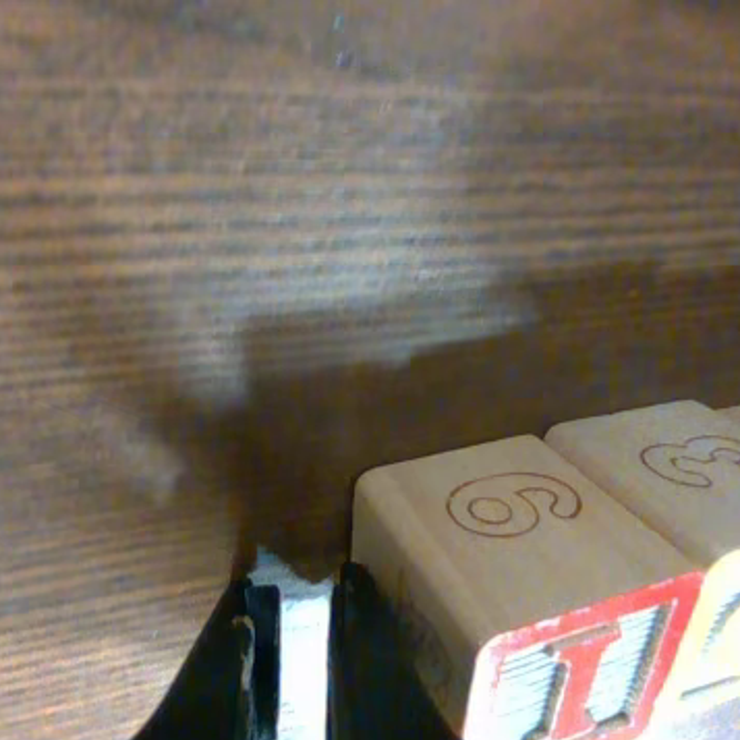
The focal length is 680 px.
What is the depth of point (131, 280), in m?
0.071
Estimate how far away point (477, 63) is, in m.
0.072
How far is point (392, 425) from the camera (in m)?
0.091
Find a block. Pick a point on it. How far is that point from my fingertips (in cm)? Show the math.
Where the fingertips would meet: at (272, 612), depth: about 9.5 cm
Block: at (542, 591), depth: about 7.3 cm
Forward = object depth - fingertip depth = 7.3 - 9.5 = -2.2 cm
Right of the fingertips: about 3.0 cm
Down from the fingertips: about -1.0 cm
Straight-line distance = sqrt(forward^2 + right^2 + down^2) = sqrt((-2.2)^2 + 3.0^2 + (-1.0)^2) = 3.9 cm
